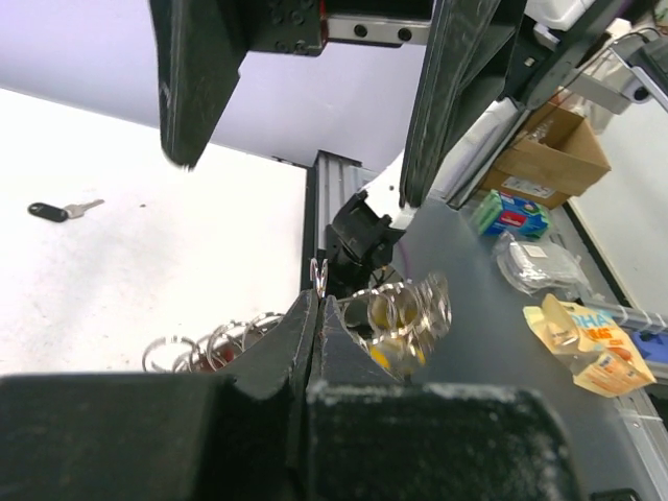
measured distance the surface at <78, 277> to the surface at <328, 234> = 35.8 centimeters
distance from camera to the surface at <666, 225> = 213.3 centimeters
nearest pick (the surface at <493, 358>, the surface at <23, 358>) = the surface at <23, 358>
distance from camera to the surface at <328, 234> = 67.6 centimeters
